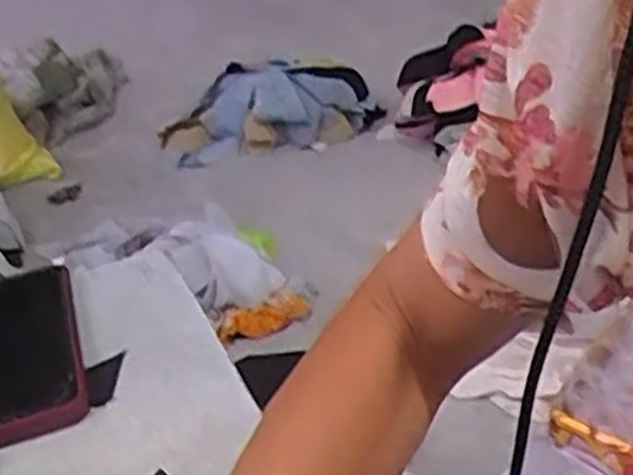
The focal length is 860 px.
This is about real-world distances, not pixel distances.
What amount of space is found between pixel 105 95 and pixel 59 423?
1.819 m

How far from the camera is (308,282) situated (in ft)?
4.417

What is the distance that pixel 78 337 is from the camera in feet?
1.789

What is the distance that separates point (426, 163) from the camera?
65.31 inches

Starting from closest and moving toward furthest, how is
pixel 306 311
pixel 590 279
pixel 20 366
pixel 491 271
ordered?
1. pixel 590 279
2. pixel 491 271
3. pixel 20 366
4. pixel 306 311

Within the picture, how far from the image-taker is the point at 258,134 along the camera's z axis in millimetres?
1757

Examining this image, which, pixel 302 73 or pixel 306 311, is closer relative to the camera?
pixel 306 311

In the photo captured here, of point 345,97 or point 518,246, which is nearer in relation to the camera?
point 518,246

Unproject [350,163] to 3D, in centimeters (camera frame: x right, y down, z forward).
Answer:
(6.6, -14.3, 166.6)

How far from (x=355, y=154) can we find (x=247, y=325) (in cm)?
55.3

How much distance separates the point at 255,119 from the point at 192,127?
171mm

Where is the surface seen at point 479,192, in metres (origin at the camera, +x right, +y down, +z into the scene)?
(0.061, -0.017, 0.324)

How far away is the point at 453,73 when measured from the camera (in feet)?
5.233

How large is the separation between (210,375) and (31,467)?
0.109 metres

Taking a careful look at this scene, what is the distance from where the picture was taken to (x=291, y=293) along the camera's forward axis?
1315mm

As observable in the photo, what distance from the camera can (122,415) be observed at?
19.38 inches

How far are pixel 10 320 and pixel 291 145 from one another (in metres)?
1.195

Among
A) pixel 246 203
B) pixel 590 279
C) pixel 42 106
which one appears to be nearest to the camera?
pixel 590 279

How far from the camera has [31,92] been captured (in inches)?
79.07

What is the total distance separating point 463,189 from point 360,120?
143.9cm

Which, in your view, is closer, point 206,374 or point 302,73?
point 206,374

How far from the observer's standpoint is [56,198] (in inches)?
67.67

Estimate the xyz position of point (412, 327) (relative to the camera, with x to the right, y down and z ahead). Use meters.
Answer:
(0.042, 0.039, 0.381)
